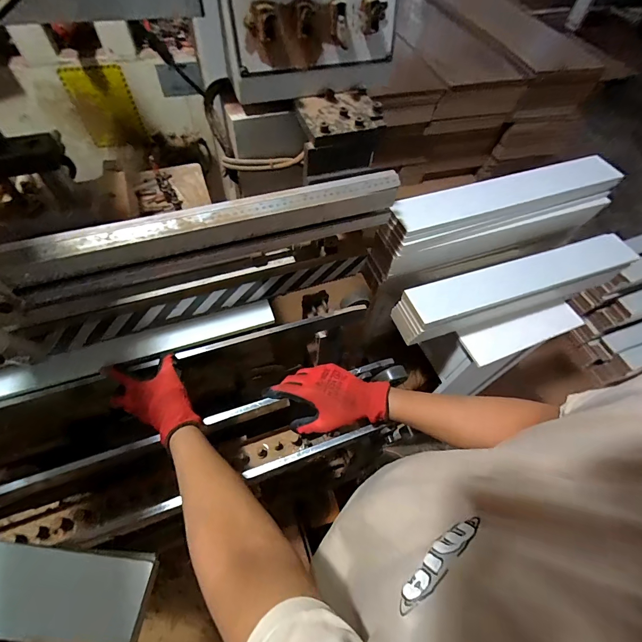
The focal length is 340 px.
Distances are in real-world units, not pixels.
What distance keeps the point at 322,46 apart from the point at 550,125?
5.746 feet

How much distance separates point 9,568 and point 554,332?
973 mm

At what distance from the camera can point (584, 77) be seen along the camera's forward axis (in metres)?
1.44

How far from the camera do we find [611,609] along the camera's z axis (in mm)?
130

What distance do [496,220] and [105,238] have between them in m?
0.66

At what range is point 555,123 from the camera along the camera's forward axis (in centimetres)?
164.6

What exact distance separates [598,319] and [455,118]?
1039 millimetres

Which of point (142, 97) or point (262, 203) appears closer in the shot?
point (262, 203)

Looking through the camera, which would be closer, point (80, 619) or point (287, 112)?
point (80, 619)

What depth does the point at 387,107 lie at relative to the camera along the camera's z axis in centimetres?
123.5

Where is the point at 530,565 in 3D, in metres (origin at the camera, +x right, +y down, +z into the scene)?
(0.104, 0.121, 0.168)

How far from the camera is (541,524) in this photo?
0.18 meters

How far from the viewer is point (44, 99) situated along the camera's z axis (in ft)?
3.87

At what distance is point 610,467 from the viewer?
0.641 ft

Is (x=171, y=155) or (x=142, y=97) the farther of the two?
(x=171, y=155)

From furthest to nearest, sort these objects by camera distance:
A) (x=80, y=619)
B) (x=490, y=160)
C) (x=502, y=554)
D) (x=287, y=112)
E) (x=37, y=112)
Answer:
(x=490, y=160) → (x=37, y=112) → (x=287, y=112) → (x=80, y=619) → (x=502, y=554)

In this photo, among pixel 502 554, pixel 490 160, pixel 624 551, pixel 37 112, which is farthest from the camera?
pixel 490 160

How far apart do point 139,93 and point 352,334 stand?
1.21 meters

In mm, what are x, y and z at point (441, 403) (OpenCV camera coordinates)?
(170, 117, 480)

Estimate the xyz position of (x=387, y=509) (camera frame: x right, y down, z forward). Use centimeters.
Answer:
(6.4, 18.3, 32.9)

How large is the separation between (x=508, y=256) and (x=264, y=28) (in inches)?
27.38

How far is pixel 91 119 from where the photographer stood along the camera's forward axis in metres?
1.29

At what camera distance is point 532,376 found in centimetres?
157.1
